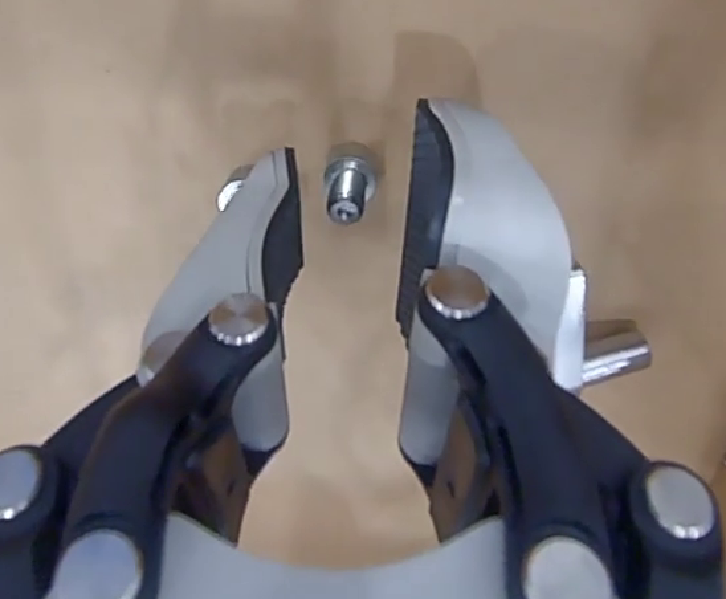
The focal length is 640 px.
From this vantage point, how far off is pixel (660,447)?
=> ~189 mm.
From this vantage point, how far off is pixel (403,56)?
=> ~127 mm.
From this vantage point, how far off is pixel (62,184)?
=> ~145 mm.
